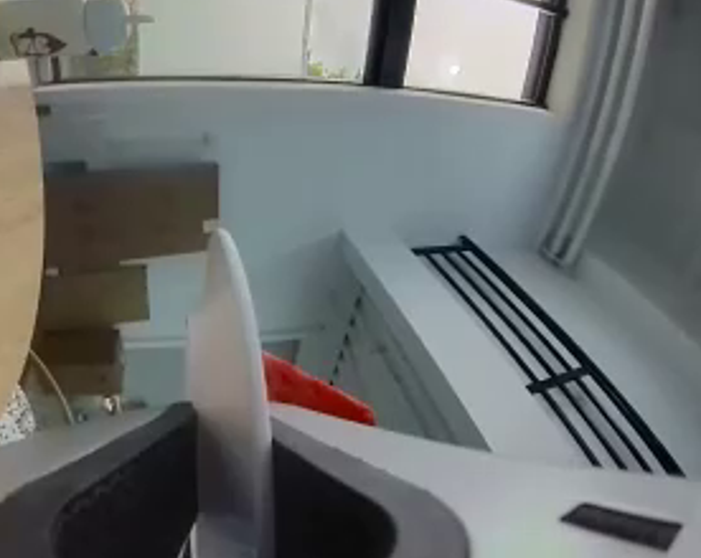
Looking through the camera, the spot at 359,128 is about 266.3 cm away.
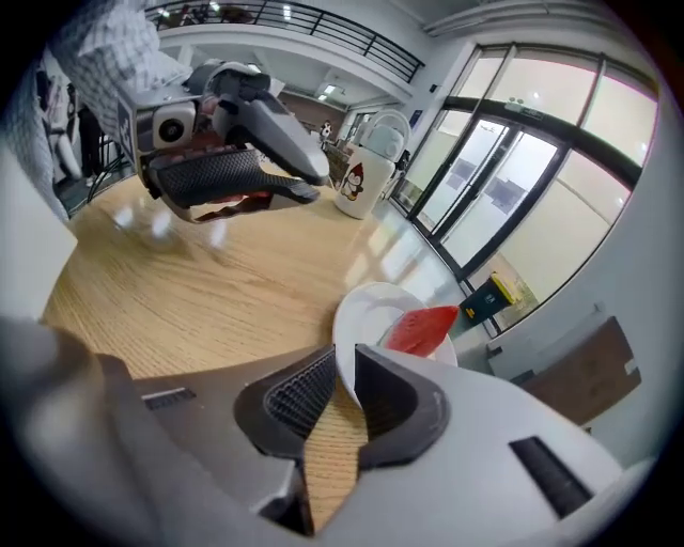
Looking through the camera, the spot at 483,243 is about 173.9 cm away.
